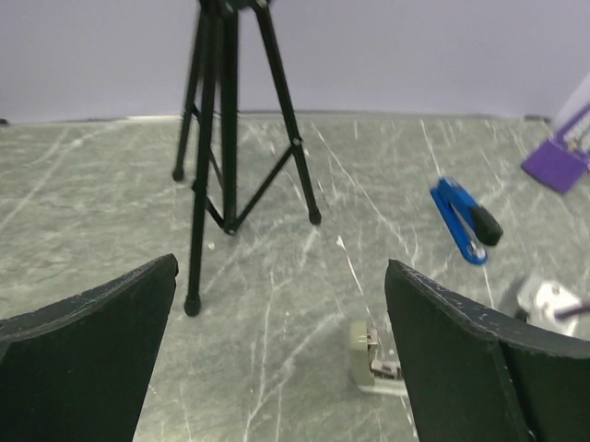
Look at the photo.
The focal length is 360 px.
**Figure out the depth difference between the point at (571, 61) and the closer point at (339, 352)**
333 millimetres farther.

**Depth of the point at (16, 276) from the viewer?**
Approximately 411 millimetres.

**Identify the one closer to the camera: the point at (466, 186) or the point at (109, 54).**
Should be the point at (109, 54).

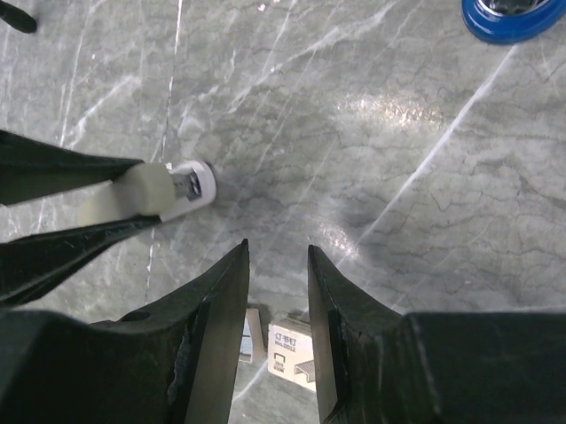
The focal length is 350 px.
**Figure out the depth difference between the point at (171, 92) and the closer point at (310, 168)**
54 millimetres farther.

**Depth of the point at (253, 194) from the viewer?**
Approximately 212 millimetres.

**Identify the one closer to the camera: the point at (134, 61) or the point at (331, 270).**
Should be the point at (331, 270).

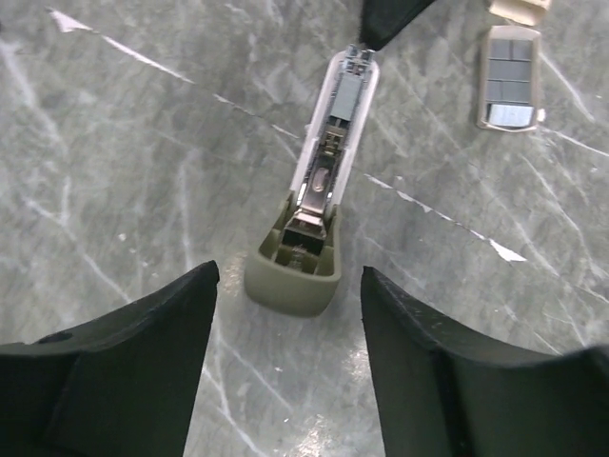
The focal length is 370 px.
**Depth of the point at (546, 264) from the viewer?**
Approximately 222 millimetres.

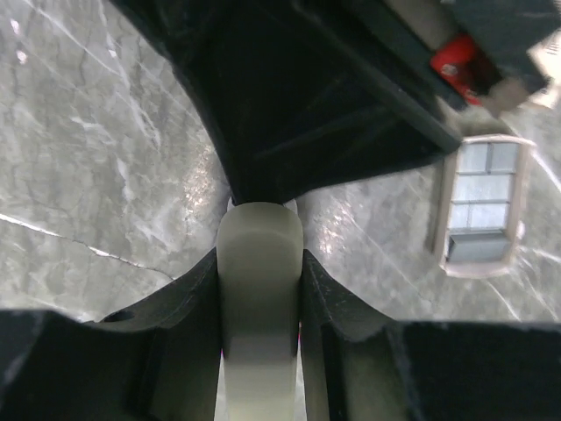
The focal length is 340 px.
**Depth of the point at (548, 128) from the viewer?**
Approximately 147 millimetres.

